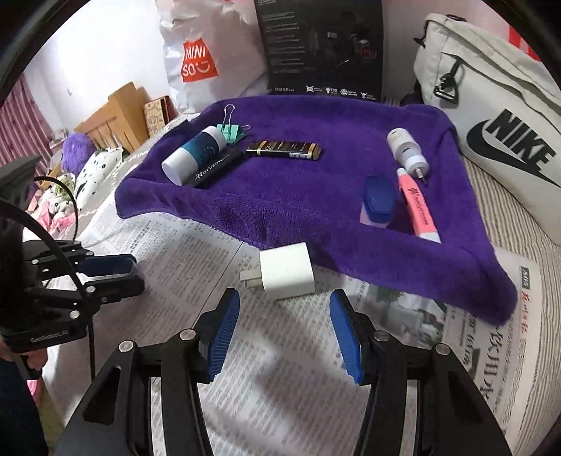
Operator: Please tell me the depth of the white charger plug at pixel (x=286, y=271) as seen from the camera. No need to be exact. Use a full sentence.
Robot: The depth of the white charger plug at pixel (x=286, y=271) is 12 centimeters.
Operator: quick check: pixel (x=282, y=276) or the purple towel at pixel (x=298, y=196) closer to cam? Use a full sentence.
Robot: Of pixel (x=282, y=276) and the purple towel at pixel (x=298, y=196), the one in front from the camera's view is pixel (x=282, y=276).
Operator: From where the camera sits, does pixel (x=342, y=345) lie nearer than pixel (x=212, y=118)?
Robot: yes
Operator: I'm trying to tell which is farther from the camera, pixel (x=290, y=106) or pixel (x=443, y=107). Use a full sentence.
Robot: Measured from the camera, the farther of pixel (x=290, y=106) and pixel (x=443, y=107) is pixel (x=290, y=106).
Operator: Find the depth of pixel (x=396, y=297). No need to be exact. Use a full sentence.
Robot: The distance between the lens and pixel (x=396, y=297) is 12 centimeters.
